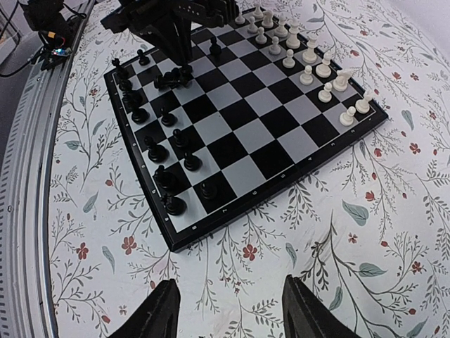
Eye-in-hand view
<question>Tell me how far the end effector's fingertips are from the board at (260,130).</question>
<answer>0.179 meters from the fingertips.</answer>
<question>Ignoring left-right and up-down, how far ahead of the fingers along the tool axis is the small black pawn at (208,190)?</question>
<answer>0.125 meters in the pointing direction.</answer>
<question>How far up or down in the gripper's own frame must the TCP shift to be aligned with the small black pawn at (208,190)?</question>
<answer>Go 0.024 meters down.</answer>
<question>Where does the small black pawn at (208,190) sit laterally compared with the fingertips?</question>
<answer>It's 0.017 meters to the left.</answer>
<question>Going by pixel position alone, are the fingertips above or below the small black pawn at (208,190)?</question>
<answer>The fingertips appear below the small black pawn at (208,190) in the photo.</answer>
